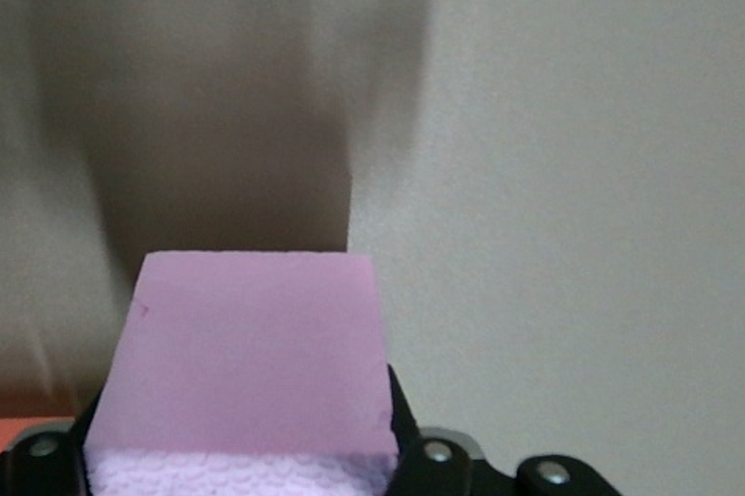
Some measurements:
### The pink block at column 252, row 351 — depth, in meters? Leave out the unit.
0.131

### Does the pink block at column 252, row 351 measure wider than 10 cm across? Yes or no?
no

